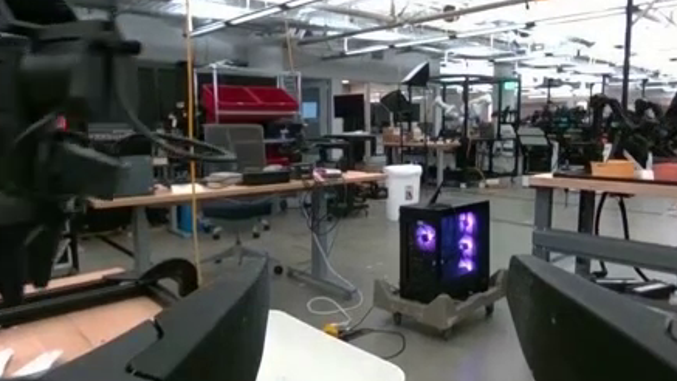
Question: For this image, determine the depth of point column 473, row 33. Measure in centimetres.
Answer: 502.6 cm

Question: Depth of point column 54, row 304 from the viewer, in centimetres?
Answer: 74.8 cm

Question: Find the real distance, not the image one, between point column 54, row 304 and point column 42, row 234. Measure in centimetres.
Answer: 41.5 cm

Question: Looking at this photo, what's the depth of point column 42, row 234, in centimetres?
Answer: 40.3 cm

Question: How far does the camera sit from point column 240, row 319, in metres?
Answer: 0.084 m

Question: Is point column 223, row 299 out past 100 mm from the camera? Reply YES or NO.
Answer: NO

